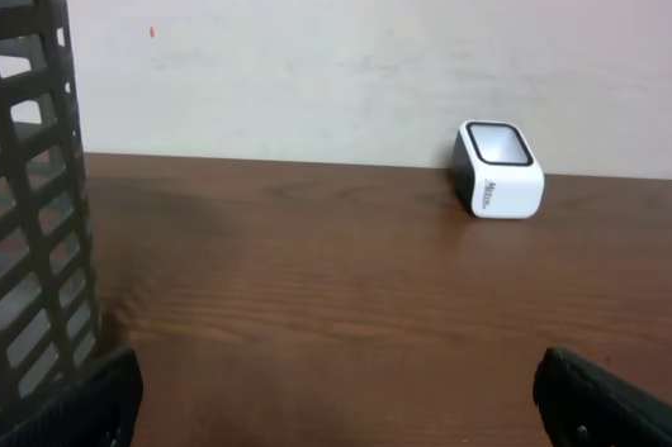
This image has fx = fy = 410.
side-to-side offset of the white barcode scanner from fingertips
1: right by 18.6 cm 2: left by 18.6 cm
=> 1
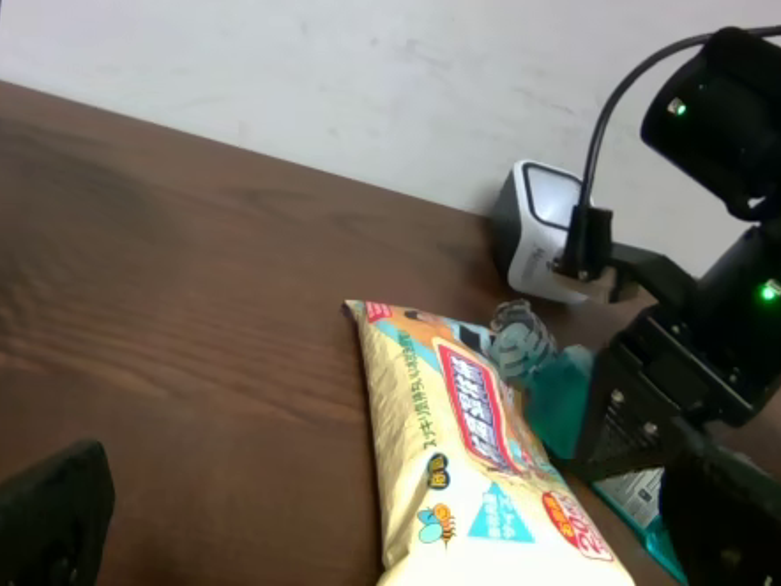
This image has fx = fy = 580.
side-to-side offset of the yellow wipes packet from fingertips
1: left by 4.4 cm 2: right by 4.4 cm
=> 2
